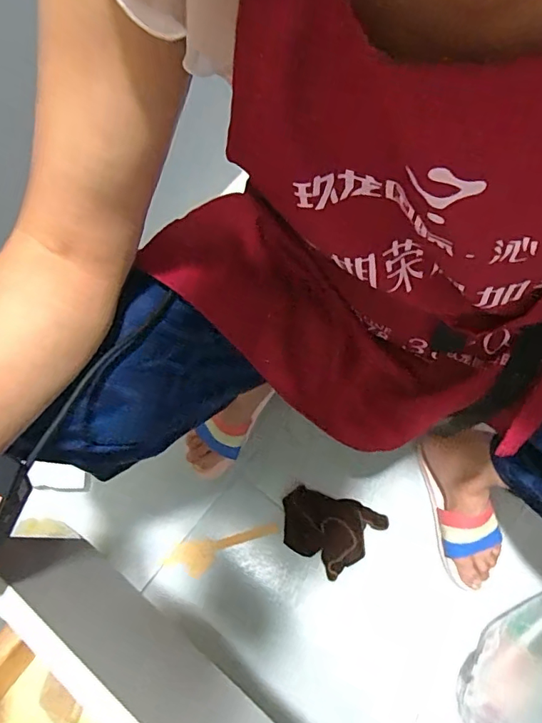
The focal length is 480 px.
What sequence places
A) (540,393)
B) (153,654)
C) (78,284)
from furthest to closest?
(153,654) → (540,393) → (78,284)

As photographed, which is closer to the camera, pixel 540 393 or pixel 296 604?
pixel 540 393

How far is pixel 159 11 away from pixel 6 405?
23.3 centimetres

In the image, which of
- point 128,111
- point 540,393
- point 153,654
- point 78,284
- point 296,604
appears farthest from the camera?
point 296,604

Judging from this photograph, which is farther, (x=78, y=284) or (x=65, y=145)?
(x=78, y=284)

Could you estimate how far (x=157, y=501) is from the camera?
813 mm

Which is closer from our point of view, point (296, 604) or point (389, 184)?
point (389, 184)

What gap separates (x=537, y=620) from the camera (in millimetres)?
689

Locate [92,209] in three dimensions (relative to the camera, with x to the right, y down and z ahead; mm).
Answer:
(-114, -97, 309)

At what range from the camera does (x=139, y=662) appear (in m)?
0.59

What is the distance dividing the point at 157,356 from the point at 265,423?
0.45 m

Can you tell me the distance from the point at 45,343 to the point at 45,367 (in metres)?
0.02

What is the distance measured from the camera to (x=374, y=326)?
0.51 m

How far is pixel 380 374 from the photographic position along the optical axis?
56.2cm

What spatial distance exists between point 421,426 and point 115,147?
44.5 cm

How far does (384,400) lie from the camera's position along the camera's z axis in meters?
0.57

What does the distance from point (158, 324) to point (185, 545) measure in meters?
0.52

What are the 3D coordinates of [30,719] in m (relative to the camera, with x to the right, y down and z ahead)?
(-0.202, 0.301, 0.407)

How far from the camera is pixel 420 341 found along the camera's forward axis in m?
0.51

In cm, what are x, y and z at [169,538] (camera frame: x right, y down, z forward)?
(-16.7, 29.1, 79.4)

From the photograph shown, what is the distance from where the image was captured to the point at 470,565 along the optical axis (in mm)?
733

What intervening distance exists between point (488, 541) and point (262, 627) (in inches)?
14.64

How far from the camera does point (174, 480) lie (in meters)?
0.82
